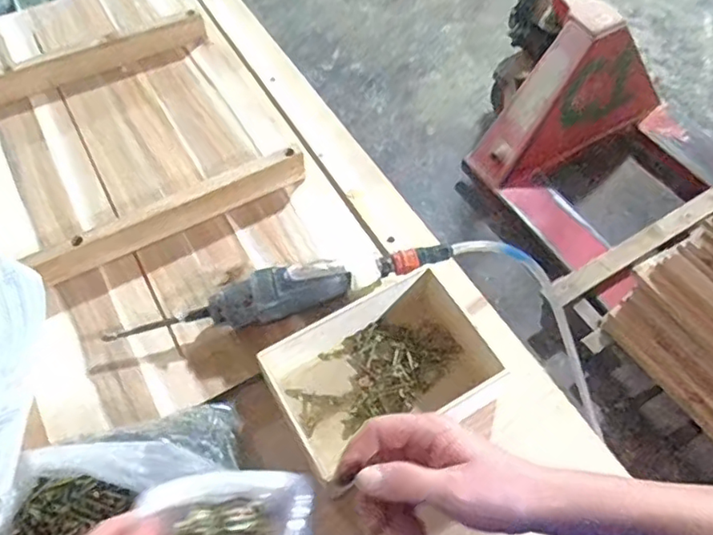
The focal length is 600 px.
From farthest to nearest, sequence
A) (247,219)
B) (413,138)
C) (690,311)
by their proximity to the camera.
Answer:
(413,138) → (690,311) → (247,219)

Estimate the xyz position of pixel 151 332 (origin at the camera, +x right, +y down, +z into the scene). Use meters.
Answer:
(-0.208, 0.066, 0.608)

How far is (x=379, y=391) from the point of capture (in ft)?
1.913

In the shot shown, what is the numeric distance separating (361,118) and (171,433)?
1603 millimetres

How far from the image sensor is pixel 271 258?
654mm

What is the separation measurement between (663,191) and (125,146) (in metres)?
1.526

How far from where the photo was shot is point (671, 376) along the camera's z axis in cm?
125.9

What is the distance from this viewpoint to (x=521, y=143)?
5.316 feet

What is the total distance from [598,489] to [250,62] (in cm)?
69.2

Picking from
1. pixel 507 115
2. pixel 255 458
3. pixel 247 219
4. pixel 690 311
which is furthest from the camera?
pixel 507 115

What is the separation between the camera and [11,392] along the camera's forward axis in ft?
1.647

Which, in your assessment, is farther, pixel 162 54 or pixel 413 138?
pixel 413 138

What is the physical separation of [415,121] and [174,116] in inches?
50.41

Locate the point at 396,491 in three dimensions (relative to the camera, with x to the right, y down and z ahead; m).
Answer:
(0.023, 0.130, 0.349)

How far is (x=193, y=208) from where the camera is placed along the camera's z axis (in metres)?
0.678

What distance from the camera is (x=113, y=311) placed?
24.62 inches

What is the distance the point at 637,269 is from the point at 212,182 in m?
0.930

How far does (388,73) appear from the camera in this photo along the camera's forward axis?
2.020 m

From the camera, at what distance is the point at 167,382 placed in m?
0.581

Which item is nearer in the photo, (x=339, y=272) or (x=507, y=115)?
(x=339, y=272)

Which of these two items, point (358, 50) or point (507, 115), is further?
point (358, 50)

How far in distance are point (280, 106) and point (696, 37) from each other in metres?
2.058

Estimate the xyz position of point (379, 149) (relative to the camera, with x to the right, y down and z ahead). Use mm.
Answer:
(74, -381, 1939)
